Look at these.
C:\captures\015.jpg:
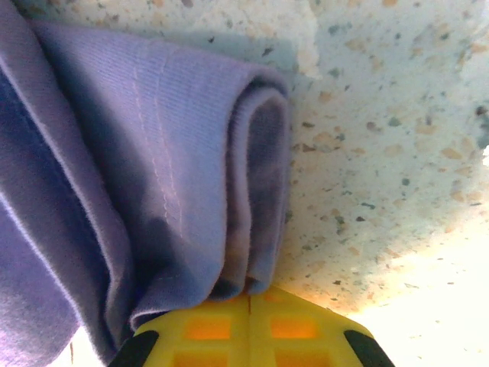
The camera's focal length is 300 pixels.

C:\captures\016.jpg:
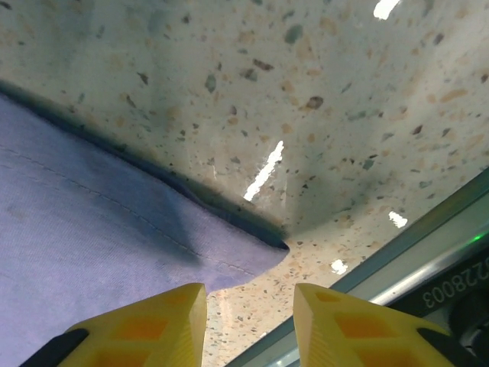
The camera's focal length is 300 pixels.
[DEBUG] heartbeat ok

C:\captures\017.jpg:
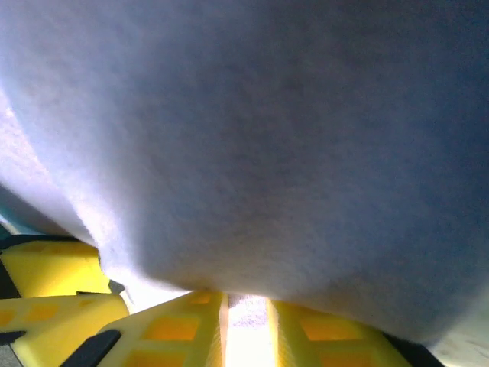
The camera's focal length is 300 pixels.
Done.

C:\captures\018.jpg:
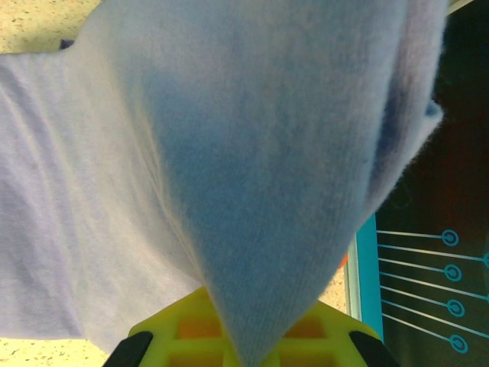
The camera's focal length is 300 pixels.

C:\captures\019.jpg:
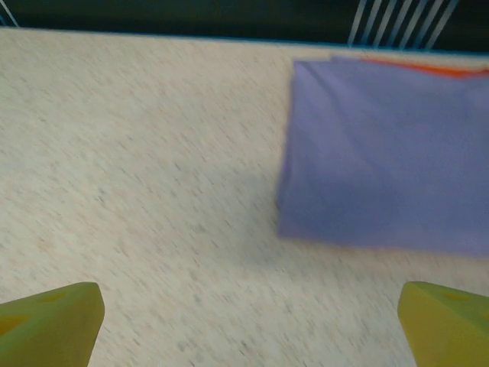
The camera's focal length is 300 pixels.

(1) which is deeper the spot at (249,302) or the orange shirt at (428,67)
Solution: The orange shirt at (428,67).
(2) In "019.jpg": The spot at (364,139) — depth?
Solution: 11.7 inches.
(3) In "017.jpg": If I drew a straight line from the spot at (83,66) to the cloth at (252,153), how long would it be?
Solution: 1.8 inches.
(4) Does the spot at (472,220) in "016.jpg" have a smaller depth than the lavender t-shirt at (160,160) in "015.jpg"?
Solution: No.
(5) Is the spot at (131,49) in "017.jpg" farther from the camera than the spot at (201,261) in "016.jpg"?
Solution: No.
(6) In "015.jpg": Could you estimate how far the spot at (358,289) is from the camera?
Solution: 3.1 inches.
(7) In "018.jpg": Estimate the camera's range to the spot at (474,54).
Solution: 11.1 inches.
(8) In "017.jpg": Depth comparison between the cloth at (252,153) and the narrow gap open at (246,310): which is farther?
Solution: The narrow gap open.
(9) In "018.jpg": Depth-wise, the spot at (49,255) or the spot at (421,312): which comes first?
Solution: The spot at (49,255).
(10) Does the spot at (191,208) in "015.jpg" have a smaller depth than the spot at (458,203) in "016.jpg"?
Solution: Yes.
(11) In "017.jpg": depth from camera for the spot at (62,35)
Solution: 2.6 inches.
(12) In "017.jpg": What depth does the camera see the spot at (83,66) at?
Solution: 2.8 inches.
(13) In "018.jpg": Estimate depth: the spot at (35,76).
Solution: 8.6 inches.
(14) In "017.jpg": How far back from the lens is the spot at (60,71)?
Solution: 2.9 inches.
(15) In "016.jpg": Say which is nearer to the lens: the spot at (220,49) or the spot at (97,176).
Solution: The spot at (220,49).
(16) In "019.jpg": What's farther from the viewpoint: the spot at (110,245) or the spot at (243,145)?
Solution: The spot at (243,145).
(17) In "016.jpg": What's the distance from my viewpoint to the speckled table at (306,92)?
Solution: 2.6 inches.
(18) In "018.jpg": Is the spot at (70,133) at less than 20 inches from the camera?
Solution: Yes.
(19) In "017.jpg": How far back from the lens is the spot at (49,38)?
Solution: 2.7 inches.
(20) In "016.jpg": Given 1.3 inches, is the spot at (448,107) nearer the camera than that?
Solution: No.
